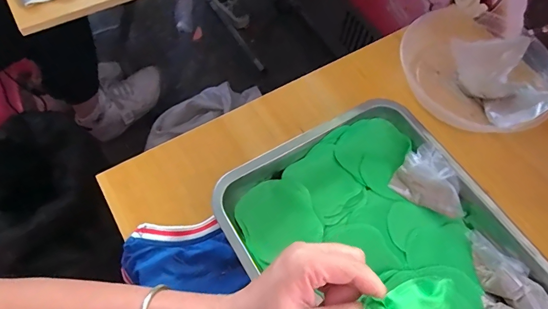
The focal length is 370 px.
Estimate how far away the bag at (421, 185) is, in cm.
42.3
